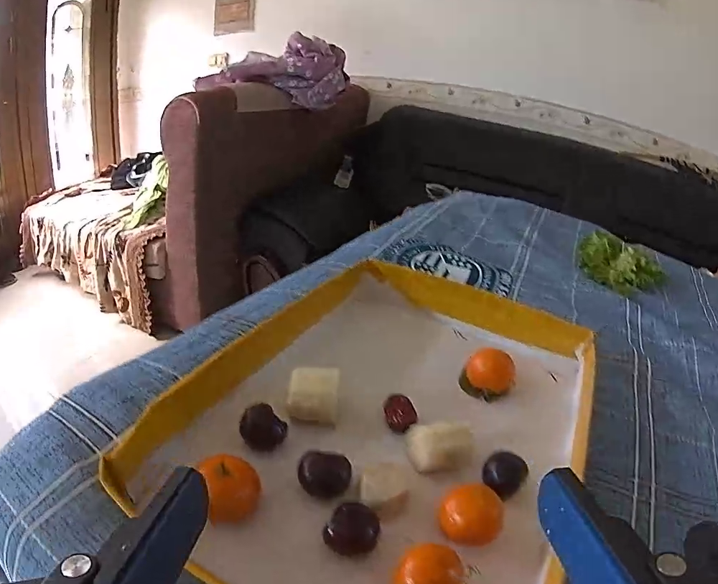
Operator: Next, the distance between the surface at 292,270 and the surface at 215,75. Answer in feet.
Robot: roughly 2.6 feet
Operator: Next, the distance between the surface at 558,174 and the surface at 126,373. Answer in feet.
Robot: roughly 5.2 feet
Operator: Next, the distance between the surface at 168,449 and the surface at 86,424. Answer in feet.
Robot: roughly 0.2 feet
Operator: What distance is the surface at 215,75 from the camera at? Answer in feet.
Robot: roughly 4.6 feet
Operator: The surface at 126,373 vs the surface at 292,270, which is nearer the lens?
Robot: the surface at 126,373
